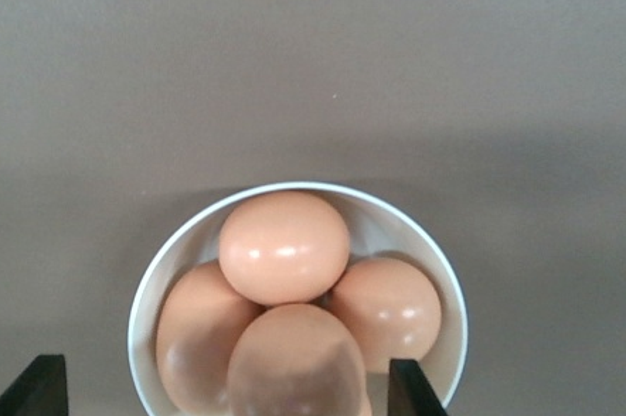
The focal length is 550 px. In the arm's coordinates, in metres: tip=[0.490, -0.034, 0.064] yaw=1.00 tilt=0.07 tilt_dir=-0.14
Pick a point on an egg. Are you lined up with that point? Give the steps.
Egg: at (298, 372)
Going straight down, the gripper lands at: (232, 369)
Gap right in the image ≈ 0.019 m
Gap up in the image ≈ 0.002 m
Image right, in the arm's axes = (cos(yaw), sin(yaw)) = (cos(1.00), sin(1.00)) = (0.540, 0.841)
Image up, in the arm's axes = (-sin(yaw), cos(yaw)) = (-0.841, 0.540)
Move = gap right * image right + gap up * image up = 0.019 * (0.540, 0.841) + 0.002 * (-0.841, 0.540) = (0.009, 0.017) m
Goal = tip + move = (0.490, -0.034) + (0.009, 0.017) = (0.499, -0.017) m
Length of the move = sqrt(0.009^2 + 0.017^2) = 0.019 m
Lined up (within 0.02 m)? 0.019 < 0.02, so yes
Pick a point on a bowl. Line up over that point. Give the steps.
Bowl: at (383, 231)
Going straight down, the gripper lands at: (232, 369)
Gap right in the image ≈ 0.054 m
Gap up in the image ≈ 0.030 m
Image right, in the arm's axes = (cos(yaw), sin(yaw)) = (cos(1.00), sin(1.00)) = (0.540, 0.841)
Image up, in the arm's axes = (-sin(yaw), cos(yaw)) = (-0.841, 0.540)
Move = gap right * image right + gap up * image up = 0.054 * (0.540, 0.841) + 0.030 * (-0.841, 0.540) = (0.004, 0.062) m
Goal = tip + move = (0.490, -0.034) + (0.004, 0.062) = (0.494, 0.028) m
Length of the move = sqrt(0.004^2 + 0.062^2) = 0.062 m
Already lined up (within 0.02 m)? 0.062 >= 0.02, so no
